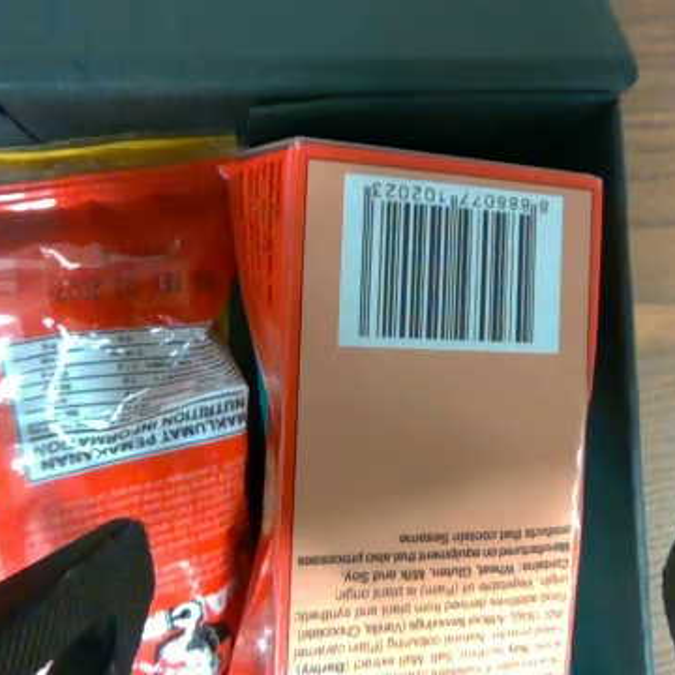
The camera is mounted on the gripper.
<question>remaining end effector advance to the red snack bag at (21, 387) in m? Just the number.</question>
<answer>0.026</answer>
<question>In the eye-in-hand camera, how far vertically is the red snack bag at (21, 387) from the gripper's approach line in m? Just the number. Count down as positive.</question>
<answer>-0.015</answer>
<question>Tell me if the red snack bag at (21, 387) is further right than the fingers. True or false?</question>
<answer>false</answer>
